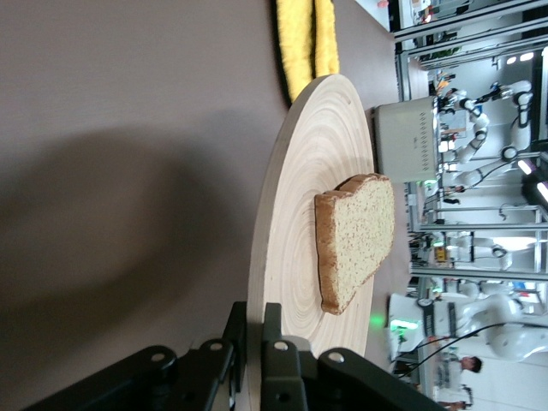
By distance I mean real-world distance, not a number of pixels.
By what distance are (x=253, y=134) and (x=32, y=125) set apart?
24.0 cm

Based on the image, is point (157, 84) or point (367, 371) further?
point (157, 84)

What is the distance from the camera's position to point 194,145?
29.8 cm

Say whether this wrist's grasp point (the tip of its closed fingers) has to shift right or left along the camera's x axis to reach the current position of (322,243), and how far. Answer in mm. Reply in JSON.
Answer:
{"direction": "right", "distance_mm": 43}

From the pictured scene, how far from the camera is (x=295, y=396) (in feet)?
0.281

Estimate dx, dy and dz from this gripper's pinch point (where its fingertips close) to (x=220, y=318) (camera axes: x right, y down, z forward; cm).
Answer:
(-4.3, 4.2, 15.2)

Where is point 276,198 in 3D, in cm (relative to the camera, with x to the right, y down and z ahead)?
(0.0, -0.5, 15.1)

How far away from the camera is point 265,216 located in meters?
0.148

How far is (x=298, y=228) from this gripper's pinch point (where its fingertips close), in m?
0.075

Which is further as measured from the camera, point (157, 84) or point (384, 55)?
point (384, 55)

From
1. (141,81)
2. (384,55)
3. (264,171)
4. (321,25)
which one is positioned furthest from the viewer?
(384,55)

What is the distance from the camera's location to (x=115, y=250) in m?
0.223

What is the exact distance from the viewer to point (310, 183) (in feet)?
0.737

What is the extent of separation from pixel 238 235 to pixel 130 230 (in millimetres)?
135

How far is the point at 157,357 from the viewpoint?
0.108 metres

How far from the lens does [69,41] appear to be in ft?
0.660

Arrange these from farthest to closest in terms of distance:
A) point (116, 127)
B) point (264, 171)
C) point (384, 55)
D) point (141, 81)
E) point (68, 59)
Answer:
1. point (384, 55)
2. point (264, 171)
3. point (141, 81)
4. point (116, 127)
5. point (68, 59)

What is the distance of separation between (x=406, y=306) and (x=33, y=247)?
116.2cm

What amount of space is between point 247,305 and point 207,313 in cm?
17.4

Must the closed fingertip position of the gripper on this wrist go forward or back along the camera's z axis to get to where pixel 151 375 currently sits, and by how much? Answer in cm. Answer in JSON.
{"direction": "back", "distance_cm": 6.2}

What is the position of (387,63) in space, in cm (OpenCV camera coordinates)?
(44.3, -58.2, 132.0)

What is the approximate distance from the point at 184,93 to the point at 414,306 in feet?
3.582

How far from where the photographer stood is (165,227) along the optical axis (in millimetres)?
265

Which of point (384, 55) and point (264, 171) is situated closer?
point (264, 171)

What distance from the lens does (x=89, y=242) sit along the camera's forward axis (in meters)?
0.207

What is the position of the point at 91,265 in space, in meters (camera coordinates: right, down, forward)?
(-0.117, 0.035, 0.208)

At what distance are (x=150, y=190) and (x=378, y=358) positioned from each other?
991 mm
